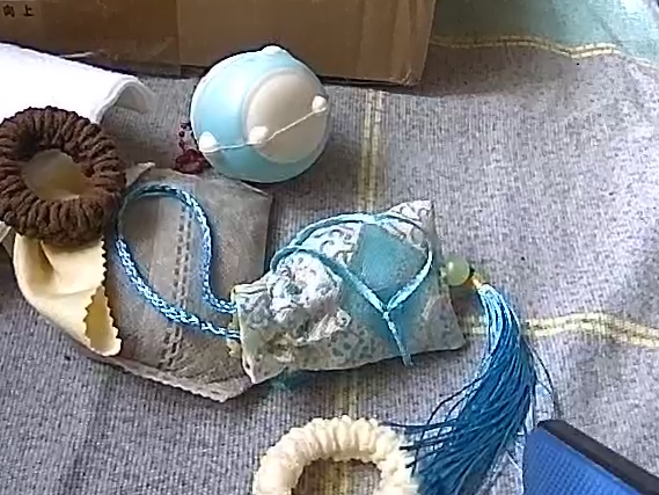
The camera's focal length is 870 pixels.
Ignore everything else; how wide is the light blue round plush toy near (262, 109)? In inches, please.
about 1.8 inches
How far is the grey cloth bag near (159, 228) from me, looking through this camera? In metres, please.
about 0.270 metres
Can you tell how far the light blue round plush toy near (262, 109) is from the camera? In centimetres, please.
about 27.7 centimetres
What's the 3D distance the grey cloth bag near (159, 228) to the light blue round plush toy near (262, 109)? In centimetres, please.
about 5.1 centimetres
